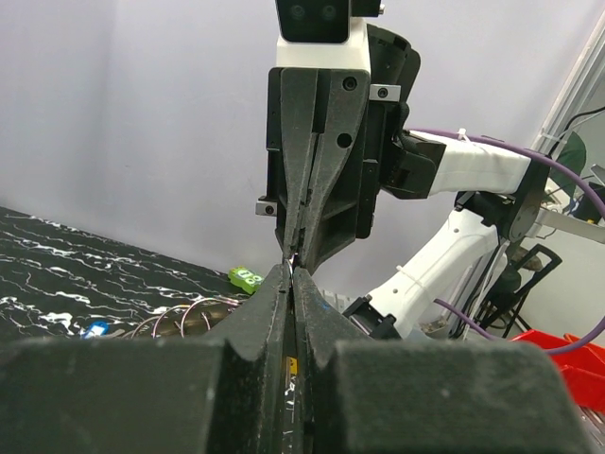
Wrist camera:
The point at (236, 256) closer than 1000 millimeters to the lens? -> Yes.
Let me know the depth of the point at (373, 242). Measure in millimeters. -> 776 millimeters.
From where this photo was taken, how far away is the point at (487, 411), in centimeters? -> Approximately 3.0 centimeters.
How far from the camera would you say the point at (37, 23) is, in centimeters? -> Estimated at 65.4 centimeters.
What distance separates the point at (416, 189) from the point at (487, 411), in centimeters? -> It's about 32.6 centimeters.
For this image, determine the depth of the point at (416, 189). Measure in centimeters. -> Close to 33.8 centimeters.
